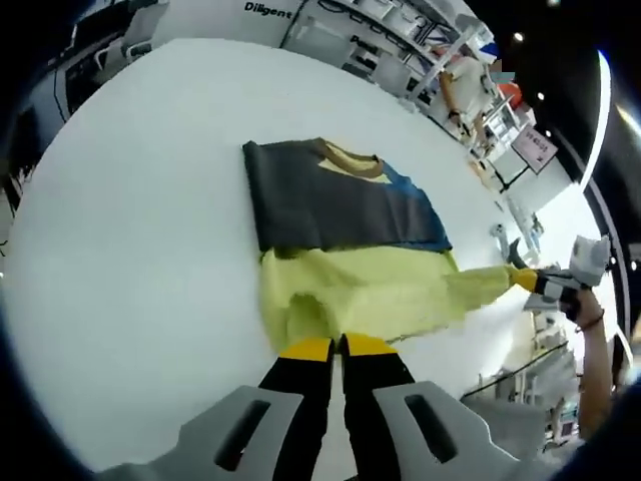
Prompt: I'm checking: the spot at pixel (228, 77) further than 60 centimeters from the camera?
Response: No

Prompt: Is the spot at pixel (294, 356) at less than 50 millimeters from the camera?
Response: No

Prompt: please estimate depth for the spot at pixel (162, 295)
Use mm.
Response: 131 millimeters

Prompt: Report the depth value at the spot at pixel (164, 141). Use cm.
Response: 19.1 centimeters

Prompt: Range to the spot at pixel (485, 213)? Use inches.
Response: 26.2 inches

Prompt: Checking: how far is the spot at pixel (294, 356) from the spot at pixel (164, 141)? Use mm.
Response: 282 millimeters

